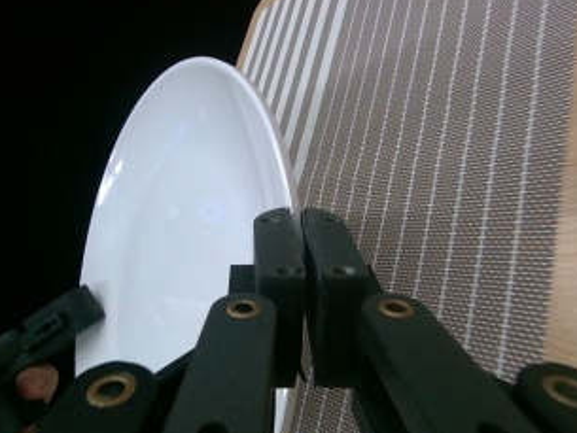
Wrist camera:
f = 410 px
Query: Where along the depth axis is the placemat seen at 428,106, counting from the camera?
Result: 20.7 centimeters
Query: How far from the camera would you say the tilted plate seen at 184,210 is?
Result: 20.1 centimeters
Query: How far back from the lens is the point at 553,133?
Result: 15.6 centimeters
Query: Out of the point at 243,69 and the point at 209,246, which is closer in?
Result: the point at 209,246
Query: between the point at 316,101 and the point at 256,416 which is further from camera
Result: the point at 316,101
Query: Okay, the point at 326,239 versus the point at 144,299: which one's closer to the camera?
Result: the point at 326,239
Query: What is the distance between the point at 243,69 and the point at 256,416, measured point to point?
Result: 40.4 centimeters
